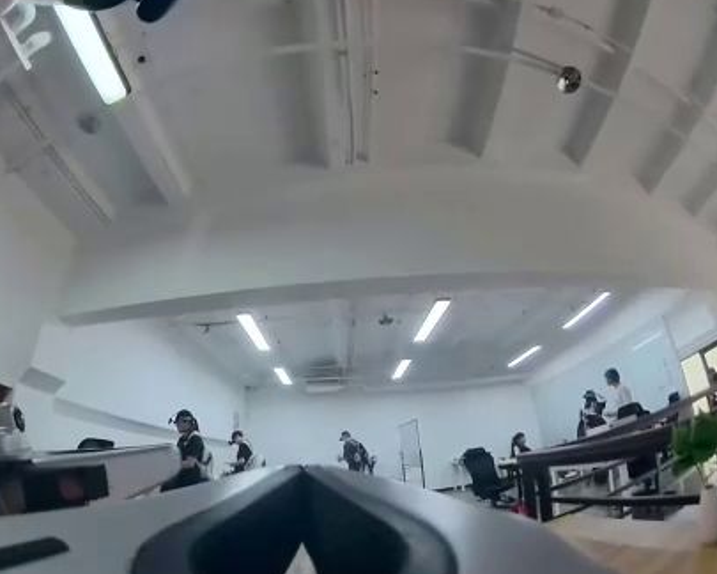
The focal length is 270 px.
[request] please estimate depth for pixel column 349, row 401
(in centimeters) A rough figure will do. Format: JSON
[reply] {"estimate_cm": 599}
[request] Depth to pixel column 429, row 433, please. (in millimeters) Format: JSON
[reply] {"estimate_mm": 5843}
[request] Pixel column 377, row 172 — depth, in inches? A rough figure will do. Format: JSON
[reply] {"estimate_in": 92}
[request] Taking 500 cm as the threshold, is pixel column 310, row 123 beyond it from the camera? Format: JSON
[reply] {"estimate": false}
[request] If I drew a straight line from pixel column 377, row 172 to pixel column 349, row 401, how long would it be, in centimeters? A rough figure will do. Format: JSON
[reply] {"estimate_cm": 520}
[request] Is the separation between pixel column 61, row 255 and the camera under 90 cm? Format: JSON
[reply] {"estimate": false}
